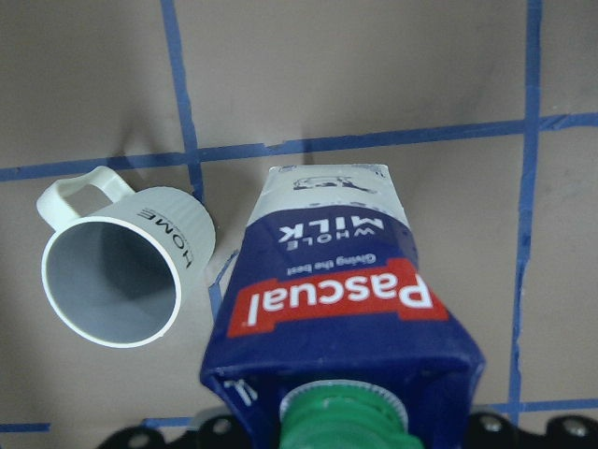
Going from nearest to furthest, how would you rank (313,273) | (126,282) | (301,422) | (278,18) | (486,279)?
(301,422) < (313,273) < (278,18) < (126,282) < (486,279)

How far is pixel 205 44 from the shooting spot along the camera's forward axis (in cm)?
29.9

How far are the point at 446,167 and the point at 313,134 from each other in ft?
0.326

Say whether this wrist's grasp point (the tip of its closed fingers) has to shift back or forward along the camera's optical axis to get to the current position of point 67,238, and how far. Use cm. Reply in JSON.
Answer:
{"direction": "forward", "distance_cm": 9.1}

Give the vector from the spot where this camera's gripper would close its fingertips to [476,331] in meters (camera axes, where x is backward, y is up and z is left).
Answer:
(-0.193, -0.029, -0.131)

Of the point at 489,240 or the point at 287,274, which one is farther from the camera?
the point at 489,240

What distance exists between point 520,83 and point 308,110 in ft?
0.480

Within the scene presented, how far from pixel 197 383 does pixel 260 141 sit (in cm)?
21.9

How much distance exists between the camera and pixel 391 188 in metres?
0.209

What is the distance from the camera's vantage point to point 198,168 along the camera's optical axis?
325mm

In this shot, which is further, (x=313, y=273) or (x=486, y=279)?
(x=486, y=279)

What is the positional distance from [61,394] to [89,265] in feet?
0.598

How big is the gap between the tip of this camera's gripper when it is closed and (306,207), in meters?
0.067

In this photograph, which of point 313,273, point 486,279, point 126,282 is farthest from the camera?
point 486,279

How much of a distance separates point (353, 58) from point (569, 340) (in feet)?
0.926

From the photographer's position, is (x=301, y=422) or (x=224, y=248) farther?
(x=224, y=248)

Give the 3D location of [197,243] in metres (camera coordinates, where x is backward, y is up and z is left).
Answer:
(-0.291, -0.013, 0.069)

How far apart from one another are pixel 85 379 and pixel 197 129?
247mm

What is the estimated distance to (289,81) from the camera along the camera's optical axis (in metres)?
0.304

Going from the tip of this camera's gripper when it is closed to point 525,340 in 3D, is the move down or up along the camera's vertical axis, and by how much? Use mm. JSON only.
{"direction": "down", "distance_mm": 37}

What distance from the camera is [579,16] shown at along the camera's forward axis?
0.283 meters

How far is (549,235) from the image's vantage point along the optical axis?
1.073 feet

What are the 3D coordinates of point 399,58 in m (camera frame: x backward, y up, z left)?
(-0.296, 0.113, -0.067)

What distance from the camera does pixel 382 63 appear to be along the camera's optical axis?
0.976 feet

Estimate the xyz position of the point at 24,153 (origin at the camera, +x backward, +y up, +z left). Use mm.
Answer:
(-328, 54, 209)

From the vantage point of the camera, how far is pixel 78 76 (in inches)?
12.18

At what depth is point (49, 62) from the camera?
30.7 cm
